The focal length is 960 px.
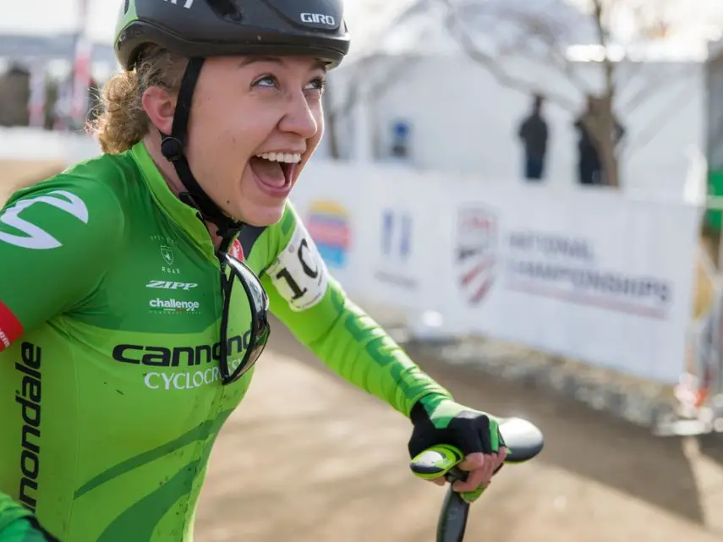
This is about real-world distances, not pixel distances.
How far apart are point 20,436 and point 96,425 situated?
0.16 meters

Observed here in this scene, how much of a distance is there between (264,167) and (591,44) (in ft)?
41.0

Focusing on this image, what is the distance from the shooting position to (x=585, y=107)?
1231 centimetres

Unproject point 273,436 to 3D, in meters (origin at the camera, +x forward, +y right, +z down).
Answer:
(6.11, -0.56, 1.06)

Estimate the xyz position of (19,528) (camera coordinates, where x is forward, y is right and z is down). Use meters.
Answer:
(1.23, -0.44, 0.33)

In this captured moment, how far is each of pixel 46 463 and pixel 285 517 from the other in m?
3.21

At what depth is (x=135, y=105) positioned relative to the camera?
1.93 meters

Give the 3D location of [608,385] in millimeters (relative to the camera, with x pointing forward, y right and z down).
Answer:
(7419, 1903, 887)

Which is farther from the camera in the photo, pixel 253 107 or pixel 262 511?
pixel 262 511

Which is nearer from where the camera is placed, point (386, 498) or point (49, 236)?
point (49, 236)

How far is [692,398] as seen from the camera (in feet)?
22.2

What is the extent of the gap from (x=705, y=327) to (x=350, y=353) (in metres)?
4.93

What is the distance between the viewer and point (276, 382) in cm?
735

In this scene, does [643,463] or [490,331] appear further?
[490,331]

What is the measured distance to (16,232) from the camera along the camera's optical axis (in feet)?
4.89

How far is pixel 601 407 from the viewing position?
6.94m

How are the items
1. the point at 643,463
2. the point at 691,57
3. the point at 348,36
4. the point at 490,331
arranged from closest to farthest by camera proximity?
the point at 348,36 → the point at 643,463 → the point at 490,331 → the point at 691,57

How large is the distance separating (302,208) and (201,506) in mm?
5546

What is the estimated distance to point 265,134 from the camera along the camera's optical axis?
5.76 ft

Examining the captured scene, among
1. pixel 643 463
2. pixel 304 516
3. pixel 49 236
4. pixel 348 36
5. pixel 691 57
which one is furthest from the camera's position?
pixel 691 57

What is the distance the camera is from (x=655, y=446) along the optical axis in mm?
6192

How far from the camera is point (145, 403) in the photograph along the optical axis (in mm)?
1754

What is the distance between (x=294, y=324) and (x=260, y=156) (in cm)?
77
